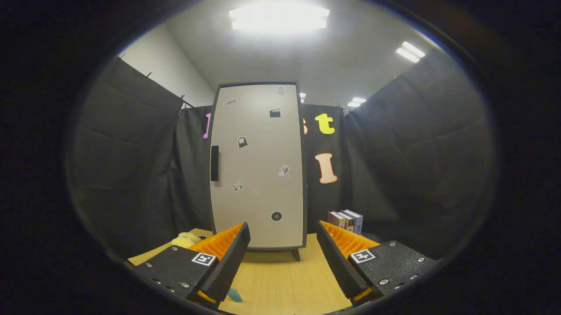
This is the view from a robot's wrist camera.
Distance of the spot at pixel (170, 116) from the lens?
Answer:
1039 millimeters
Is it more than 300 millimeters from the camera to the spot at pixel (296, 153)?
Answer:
Yes
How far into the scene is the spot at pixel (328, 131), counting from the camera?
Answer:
1249 millimeters
